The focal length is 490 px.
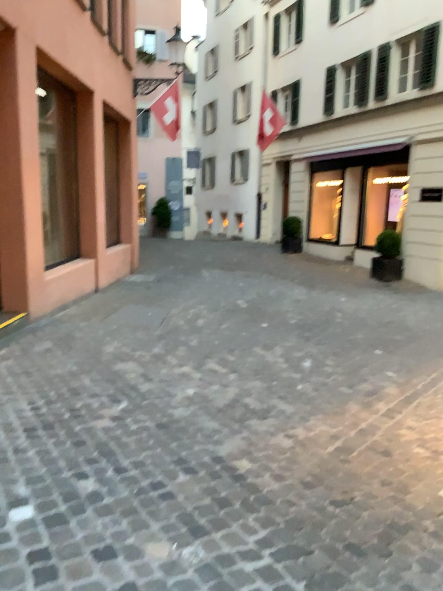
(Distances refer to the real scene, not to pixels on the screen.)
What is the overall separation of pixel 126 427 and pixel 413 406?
2434 mm

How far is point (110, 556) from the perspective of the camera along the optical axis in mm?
1823

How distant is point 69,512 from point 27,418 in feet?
3.59

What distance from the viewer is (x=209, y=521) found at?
2.12 meters

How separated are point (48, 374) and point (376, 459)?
2.49m

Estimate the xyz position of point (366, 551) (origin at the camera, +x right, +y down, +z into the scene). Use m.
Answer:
(0.60, 1.08, 2.03)

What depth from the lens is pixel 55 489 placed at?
7.38ft

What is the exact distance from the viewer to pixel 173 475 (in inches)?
97.9

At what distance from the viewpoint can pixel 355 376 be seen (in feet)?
15.9

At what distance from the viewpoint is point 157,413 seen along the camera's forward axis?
3297 mm

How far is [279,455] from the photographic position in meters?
2.92

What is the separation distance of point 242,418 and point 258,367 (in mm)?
1419

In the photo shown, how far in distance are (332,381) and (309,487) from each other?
2.16m

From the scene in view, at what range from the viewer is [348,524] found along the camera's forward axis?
7.32 feet

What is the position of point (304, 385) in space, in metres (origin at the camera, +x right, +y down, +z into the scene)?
(0.75, 0.86, 4.41)

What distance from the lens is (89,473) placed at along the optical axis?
2.42 m

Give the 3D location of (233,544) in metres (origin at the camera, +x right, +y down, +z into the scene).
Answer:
(0.05, 1.03, 1.98)
